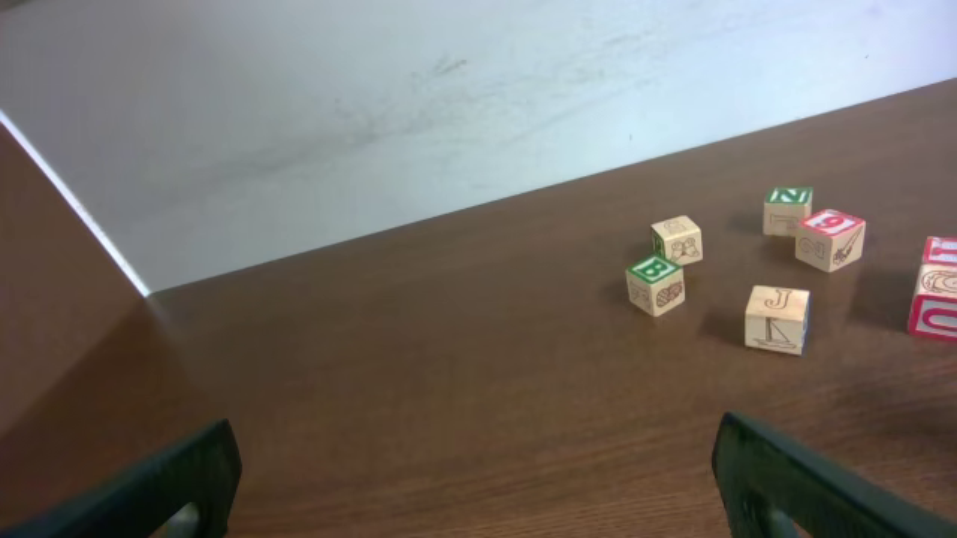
| measured depth of the pale outlined cube at (655,275) (cm) | 35.6 |
| the pale block at (779,305) lateral offset from the jaws (cm) | 18.4 to the right |
| forward reach from the fingertips to the pale block at (779,305) (cm) | 18.6 |
| the pale outlined cube at (655,275) horizontal side vs hand | right |
